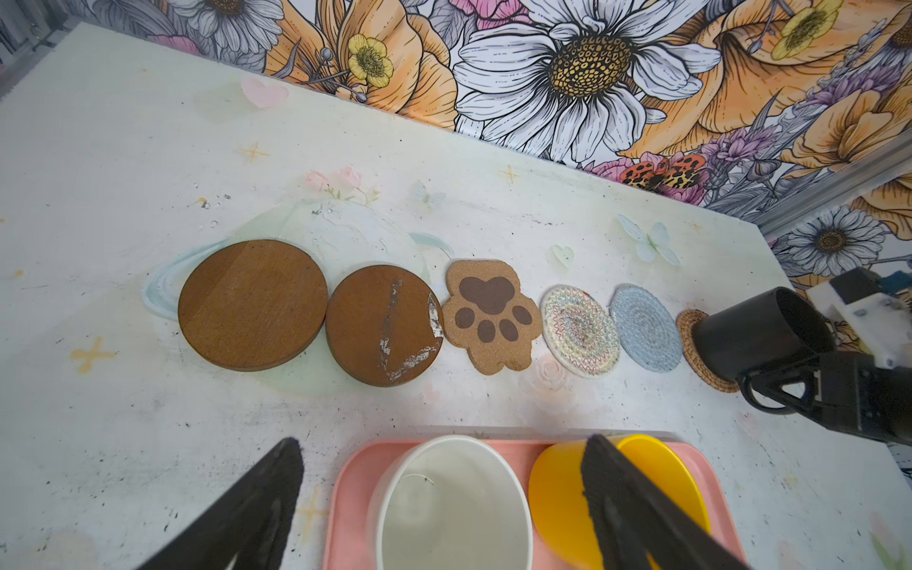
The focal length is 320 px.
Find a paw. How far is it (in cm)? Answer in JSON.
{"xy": [488, 316], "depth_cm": 33.9}
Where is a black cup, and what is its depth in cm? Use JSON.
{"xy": [760, 335], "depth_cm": 35.8}
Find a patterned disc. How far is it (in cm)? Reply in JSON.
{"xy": [580, 330], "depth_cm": 37.1}
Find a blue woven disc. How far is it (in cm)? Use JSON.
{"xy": [646, 328], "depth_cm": 41.0}
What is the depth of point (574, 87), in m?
0.45
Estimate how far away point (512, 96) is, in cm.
46.0
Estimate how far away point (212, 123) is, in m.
0.35
